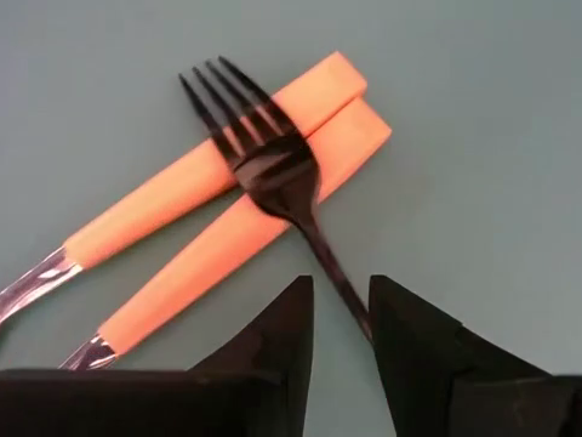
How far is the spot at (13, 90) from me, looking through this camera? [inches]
5.2 inches
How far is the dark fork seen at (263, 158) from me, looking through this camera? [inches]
4.9 inches
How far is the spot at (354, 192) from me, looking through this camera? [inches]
5.5 inches
